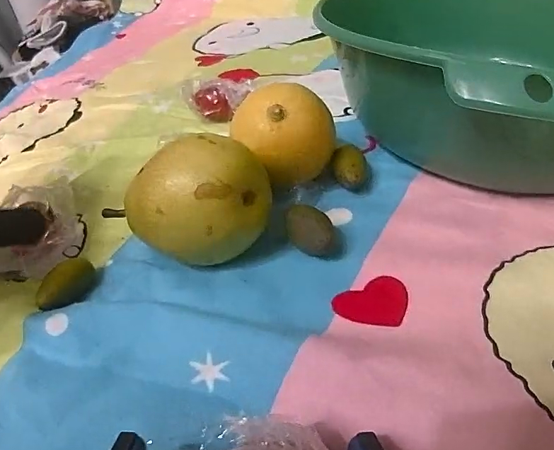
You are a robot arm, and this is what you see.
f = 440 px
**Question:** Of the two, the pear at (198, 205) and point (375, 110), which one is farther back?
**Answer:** point (375, 110)

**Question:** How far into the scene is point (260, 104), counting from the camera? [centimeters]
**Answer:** about 20.0cm

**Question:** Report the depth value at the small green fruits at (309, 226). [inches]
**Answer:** about 7.0in

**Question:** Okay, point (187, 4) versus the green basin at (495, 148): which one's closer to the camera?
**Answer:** the green basin at (495, 148)

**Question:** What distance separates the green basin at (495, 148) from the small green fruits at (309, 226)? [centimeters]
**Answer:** about 9.1cm

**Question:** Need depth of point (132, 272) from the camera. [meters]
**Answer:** about 0.197m

